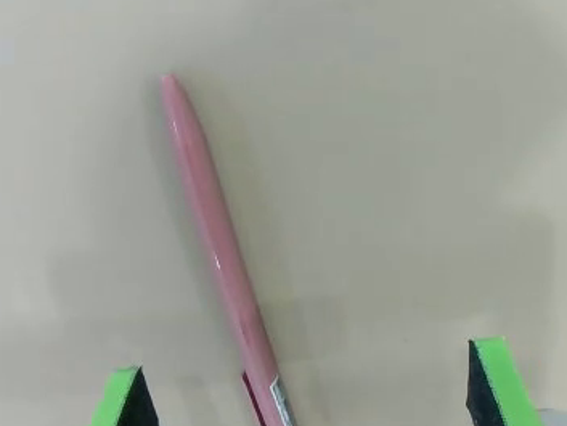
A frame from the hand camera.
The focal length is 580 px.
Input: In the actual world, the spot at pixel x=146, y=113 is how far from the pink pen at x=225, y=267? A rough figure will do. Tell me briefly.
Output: The distance is about 5 centimeters.
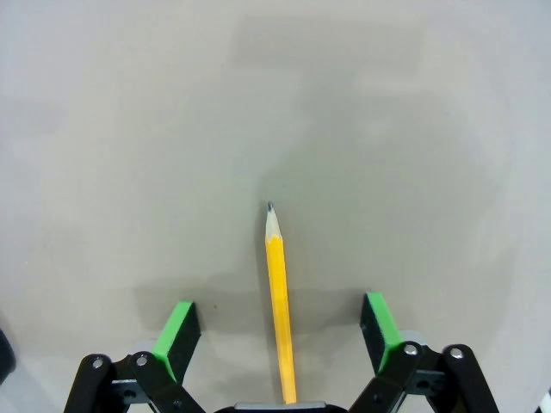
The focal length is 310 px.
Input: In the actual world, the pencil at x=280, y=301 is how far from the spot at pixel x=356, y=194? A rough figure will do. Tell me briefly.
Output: The distance is about 6 centimeters.
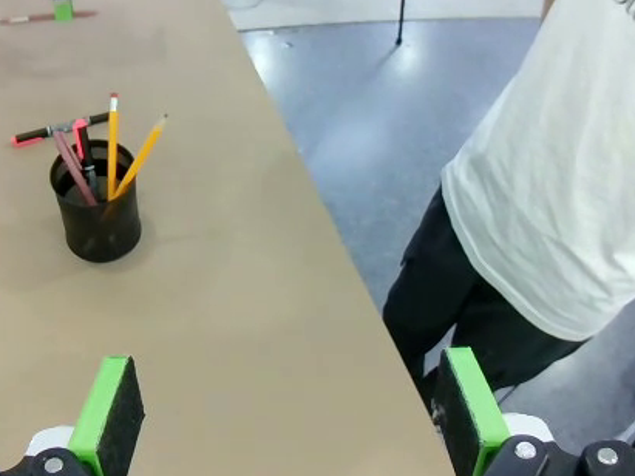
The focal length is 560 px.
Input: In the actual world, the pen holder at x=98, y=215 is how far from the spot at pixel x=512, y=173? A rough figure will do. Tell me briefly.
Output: The distance is about 49 centimeters.
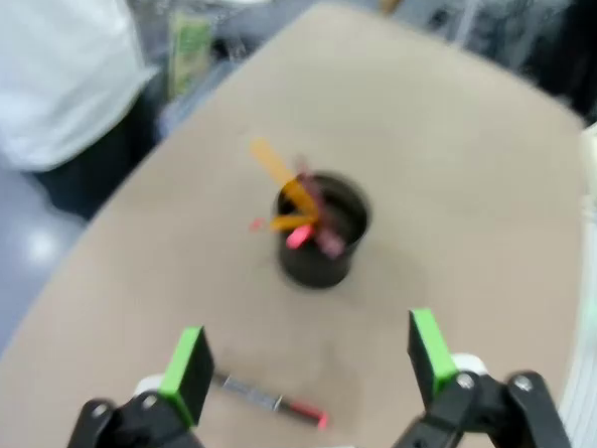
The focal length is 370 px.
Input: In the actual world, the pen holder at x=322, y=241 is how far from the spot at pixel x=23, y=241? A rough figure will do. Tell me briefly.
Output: The distance is about 168 centimeters.
